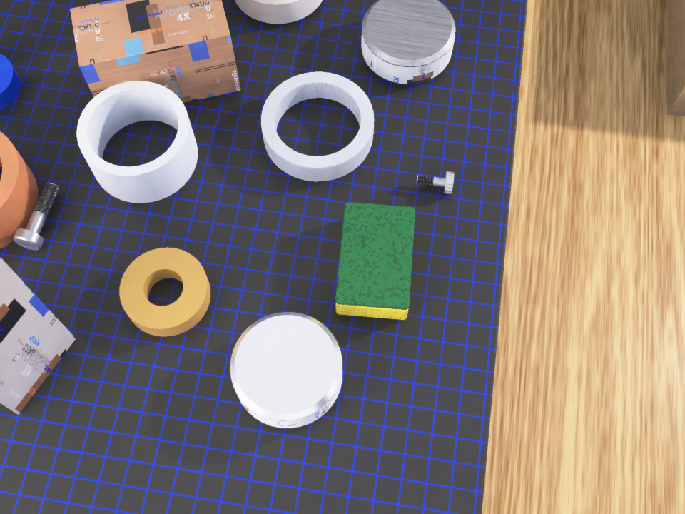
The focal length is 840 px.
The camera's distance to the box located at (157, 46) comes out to 70 cm.
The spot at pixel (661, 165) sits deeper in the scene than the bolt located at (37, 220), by 86 cm.
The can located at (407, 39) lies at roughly 75 cm from the camera.
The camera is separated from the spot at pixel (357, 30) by 80 cm.
